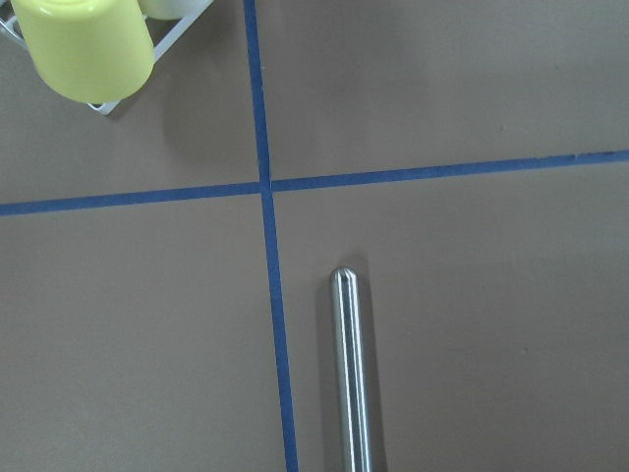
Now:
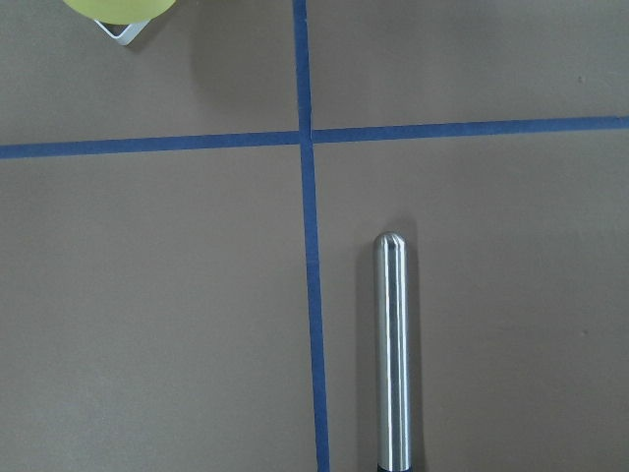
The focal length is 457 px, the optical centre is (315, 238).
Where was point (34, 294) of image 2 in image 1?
[25, 337]
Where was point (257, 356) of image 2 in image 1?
[228, 385]
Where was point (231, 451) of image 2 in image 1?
out of view
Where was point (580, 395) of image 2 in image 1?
[525, 409]
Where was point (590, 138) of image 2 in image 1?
[514, 177]
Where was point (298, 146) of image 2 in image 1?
[259, 194]
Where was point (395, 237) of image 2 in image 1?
[347, 271]
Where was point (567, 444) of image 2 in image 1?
[518, 456]
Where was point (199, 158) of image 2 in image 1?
[171, 209]
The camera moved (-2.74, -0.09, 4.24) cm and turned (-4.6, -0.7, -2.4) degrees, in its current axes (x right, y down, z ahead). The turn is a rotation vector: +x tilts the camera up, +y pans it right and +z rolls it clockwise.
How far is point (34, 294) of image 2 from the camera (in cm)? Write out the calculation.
Match in image 1: (25, 337)
Lens distortion: small
Corrected for the turn = (25, 337) rotated by (4.6, 0.7, 2.4) degrees = (33, 287)
Shift in y = 287 − 294 = -7 px, too small to triangulate
Depth ≈ 34.2 cm
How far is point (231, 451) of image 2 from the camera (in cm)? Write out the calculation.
Match in image 1: out of view, so can't triangulate
Depth ≈ 35.2 cm
